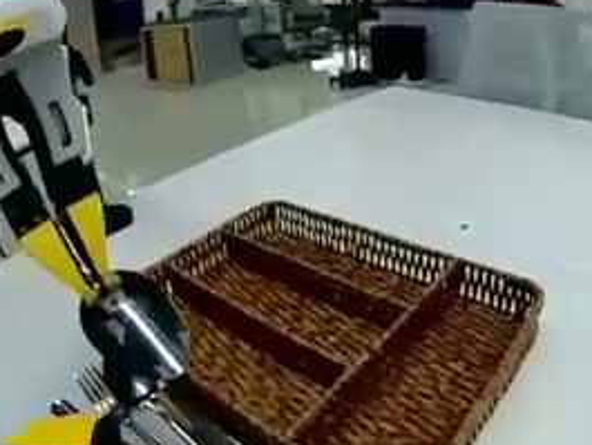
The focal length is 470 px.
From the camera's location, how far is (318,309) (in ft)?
1.553

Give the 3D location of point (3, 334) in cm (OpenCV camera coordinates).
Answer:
(-36.4, 13.3, 48.9)

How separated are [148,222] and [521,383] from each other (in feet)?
1.837

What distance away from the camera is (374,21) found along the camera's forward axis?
4200 mm

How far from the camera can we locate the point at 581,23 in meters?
0.938

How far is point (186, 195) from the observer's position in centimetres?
77.6

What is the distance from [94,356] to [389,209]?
0.438 meters

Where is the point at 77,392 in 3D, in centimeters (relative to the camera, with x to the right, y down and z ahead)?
(-21.8, 16.1, 40.5)

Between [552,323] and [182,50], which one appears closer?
[552,323]

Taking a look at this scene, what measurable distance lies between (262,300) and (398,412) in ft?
0.653

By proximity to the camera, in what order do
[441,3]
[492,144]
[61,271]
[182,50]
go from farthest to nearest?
[182,50] → [441,3] → [492,144] → [61,271]

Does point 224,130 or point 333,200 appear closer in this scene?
point 333,200

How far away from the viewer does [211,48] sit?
4854mm

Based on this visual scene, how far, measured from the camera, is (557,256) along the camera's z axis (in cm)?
51.6

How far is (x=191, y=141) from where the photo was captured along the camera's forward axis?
3.329 meters

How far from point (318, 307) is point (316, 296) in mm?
13

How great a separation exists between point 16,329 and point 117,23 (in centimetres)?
628.8

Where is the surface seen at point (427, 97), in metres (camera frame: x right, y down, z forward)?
(0.350, -0.342, 1.216)

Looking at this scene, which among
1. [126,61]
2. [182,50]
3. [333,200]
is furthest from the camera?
[126,61]

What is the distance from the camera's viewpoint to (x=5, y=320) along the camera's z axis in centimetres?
51.1

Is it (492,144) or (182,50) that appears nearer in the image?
(492,144)

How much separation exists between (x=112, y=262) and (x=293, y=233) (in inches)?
9.88

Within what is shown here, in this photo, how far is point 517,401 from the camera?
34.2 centimetres
